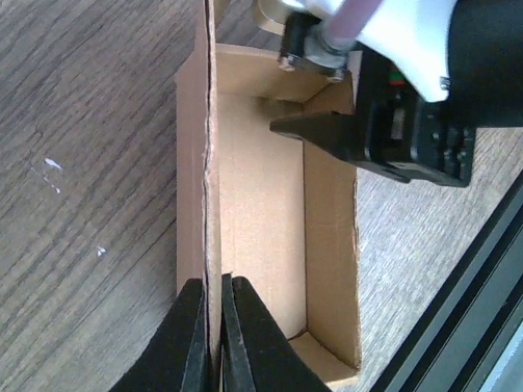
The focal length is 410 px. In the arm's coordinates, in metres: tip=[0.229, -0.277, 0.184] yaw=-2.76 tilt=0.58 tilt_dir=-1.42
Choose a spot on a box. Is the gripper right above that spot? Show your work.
Box: pixel (265, 203)
Going straight down, the gripper lands at: (179, 242)
Offset right in the picture ≈ 0.059 m
Offset up in the picture ≈ 0.024 m
Picture right, in the arm's axes = (cos(yaw), sin(yaw)) = (cos(-2.76), sin(-2.76)) = (-0.928, -0.372)
Picture up, in the arm's axes = (-sin(yaw), cos(yaw)) = (0.372, -0.928)
Move = offset right × picture right + offset up × picture up = 0.059 × (-0.928, -0.372) + 0.024 × (0.372, -0.928) = (-0.046, -0.044) m
New position = tip + move = (0.229, -0.277) + (-0.046, -0.044) = (0.183, -0.321) m
Length of the move = √((-0.046)² + (-0.044)²) = 0.064 m
Lined up (within 0.02 m)? 0.064 ≥ 0.02, so no
